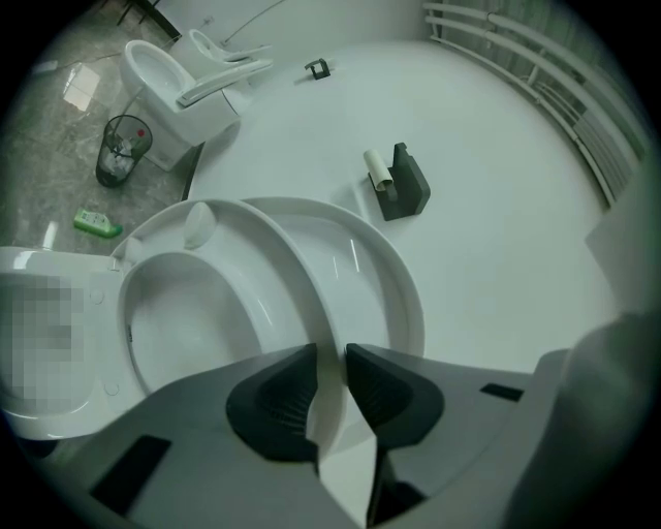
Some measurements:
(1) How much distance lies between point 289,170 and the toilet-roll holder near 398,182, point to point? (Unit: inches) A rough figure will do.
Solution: 15 in.
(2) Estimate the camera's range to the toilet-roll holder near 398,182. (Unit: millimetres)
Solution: 373 mm.
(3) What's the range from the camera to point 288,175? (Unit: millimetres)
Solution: 511 mm.
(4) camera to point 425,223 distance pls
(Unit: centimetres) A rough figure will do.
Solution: 38 cm.
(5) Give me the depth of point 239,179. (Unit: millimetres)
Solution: 585 mm.
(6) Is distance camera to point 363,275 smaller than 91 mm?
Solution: No.
